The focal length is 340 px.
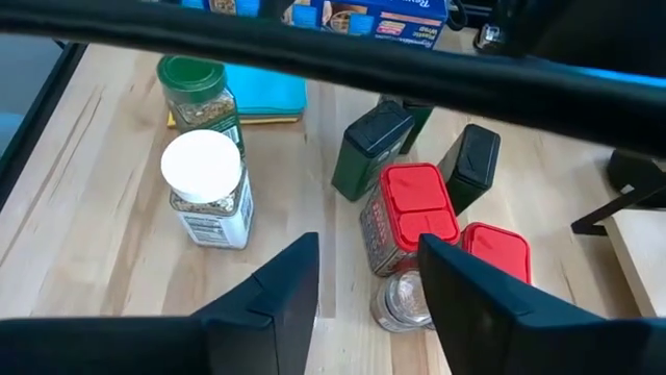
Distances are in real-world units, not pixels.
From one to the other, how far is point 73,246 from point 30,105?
165 millimetres

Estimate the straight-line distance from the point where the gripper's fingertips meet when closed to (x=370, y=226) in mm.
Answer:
178

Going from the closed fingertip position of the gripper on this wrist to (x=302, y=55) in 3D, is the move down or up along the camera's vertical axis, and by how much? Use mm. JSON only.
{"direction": "up", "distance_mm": 40}

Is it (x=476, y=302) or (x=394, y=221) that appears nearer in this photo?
(x=476, y=302)

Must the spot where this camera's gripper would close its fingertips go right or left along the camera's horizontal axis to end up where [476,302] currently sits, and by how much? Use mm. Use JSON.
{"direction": "right", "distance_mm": 18}

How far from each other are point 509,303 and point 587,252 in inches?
13.80

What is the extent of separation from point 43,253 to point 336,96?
0.305 meters

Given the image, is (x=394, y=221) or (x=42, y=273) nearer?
(x=394, y=221)

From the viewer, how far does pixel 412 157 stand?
0.359m

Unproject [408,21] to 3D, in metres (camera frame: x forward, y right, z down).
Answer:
(0.399, 0.085, -0.200)

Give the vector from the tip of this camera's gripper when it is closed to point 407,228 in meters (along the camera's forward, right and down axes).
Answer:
(0.118, 0.037, 0.008)

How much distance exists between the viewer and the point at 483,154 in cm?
26.6

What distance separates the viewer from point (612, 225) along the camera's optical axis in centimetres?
30.4

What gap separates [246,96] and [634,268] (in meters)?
0.388

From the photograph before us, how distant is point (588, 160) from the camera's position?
1.287 ft

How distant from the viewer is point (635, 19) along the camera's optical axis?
0.328 metres

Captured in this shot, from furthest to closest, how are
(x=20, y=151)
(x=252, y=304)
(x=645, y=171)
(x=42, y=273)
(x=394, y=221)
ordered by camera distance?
1. (x=645, y=171)
2. (x=20, y=151)
3. (x=42, y=273)
4. (x=394, y=221)
5. (x=252, y=304)

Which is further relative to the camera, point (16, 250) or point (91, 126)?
point (91, 126)

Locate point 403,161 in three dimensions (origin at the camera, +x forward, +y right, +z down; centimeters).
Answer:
(35.5, 7.0, -2.9)

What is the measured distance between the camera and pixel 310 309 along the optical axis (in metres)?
0.087

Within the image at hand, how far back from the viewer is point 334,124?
36.5 cm

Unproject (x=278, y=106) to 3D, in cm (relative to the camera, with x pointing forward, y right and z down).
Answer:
(34.6, -6.0, -8.5)

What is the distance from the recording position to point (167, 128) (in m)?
0.335

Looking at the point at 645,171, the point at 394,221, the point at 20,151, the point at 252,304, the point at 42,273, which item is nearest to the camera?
the point at 252,304

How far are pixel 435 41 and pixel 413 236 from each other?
29.9 centimetres

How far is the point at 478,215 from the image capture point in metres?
0.336

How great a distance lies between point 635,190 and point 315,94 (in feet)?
1.032
